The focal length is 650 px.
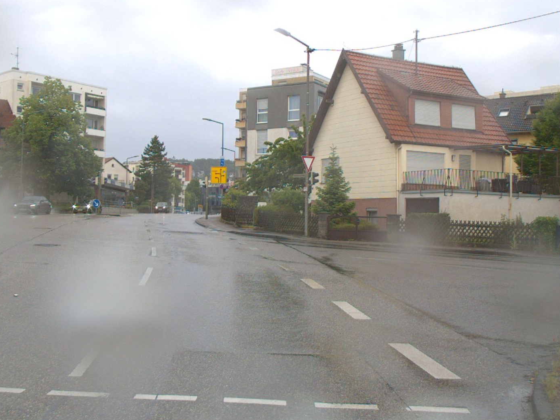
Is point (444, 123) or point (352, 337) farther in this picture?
point (444, 123)

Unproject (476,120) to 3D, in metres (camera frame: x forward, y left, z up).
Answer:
(34.19, -10.18, 4.44)

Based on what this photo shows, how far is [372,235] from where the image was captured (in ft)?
91.0

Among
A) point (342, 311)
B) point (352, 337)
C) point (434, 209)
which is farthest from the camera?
point (434, 209)

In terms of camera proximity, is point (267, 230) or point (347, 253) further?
point (267, 230)

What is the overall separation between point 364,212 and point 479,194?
600cm

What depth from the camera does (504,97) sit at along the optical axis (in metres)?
58.0

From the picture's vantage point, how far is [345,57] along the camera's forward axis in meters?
33.8

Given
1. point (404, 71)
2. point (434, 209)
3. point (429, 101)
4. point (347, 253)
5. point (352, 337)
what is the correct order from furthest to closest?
point (404, 71), point (429, 101), point (434, 209), point (347, 253), point (352, 337)

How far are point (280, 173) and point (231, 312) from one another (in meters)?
31.8

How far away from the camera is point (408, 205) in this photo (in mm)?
30467

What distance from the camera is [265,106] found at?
62533 millimetres

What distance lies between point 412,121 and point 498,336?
24725 mm

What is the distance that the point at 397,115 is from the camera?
32.0 m

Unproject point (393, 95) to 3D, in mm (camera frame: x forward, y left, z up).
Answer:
(32894, -5679, 5475)

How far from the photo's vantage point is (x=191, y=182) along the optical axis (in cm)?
6001

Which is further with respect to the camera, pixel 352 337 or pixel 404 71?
pixel 404 71

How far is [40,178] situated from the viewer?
6780 cm

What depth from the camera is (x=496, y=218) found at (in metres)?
29.3

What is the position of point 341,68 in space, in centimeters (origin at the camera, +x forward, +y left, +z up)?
(3441, -324, 711)

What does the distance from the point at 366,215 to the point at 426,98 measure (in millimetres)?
7889

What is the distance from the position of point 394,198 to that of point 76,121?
5158 cm

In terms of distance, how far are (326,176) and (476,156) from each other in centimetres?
833
